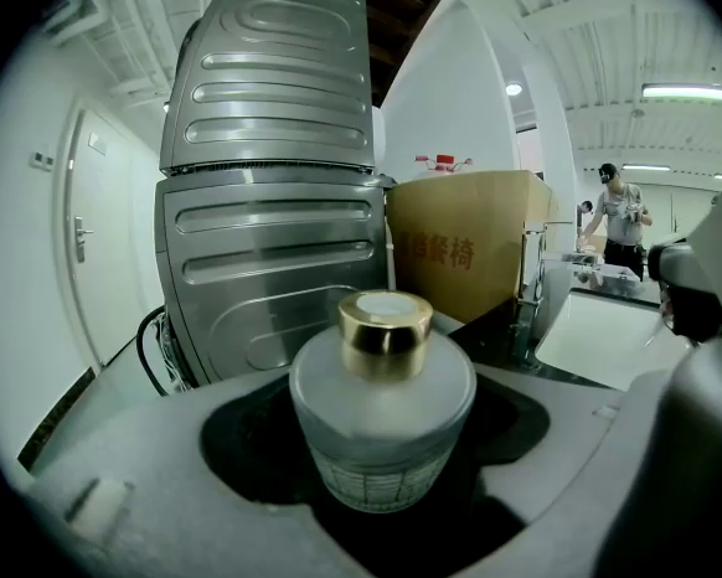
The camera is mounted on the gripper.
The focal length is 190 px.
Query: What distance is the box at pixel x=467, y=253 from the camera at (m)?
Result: approximately 0.471m
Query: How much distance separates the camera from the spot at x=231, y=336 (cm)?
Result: approximately 34.9cm
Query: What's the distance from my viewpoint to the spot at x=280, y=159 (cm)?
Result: approximately 30.7cm
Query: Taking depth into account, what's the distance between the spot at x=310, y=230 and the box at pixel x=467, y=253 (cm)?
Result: approximately 41.6cm
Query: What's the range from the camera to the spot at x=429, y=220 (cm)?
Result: approximately 55.8cm
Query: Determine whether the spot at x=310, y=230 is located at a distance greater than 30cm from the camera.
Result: yes
